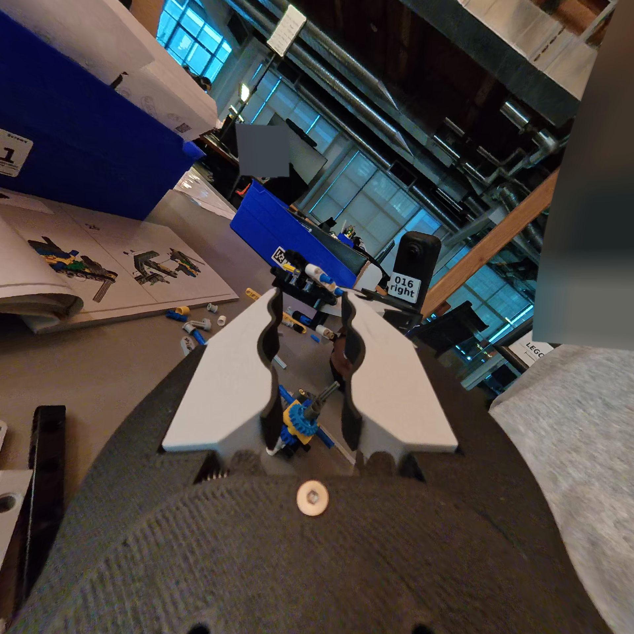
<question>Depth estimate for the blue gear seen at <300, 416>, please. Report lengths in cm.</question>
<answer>I'd estimate 16.5 cm.</answer>
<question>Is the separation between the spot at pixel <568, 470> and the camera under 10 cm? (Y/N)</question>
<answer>N.</answer>
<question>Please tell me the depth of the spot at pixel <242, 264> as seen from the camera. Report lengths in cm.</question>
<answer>Close to 42.4 cm.</answer>
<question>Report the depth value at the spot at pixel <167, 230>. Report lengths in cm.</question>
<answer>That's 31.9 cm.</answer>
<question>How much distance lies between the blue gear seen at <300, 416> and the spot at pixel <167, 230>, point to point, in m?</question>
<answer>Looks like 0.283 m.</answer>
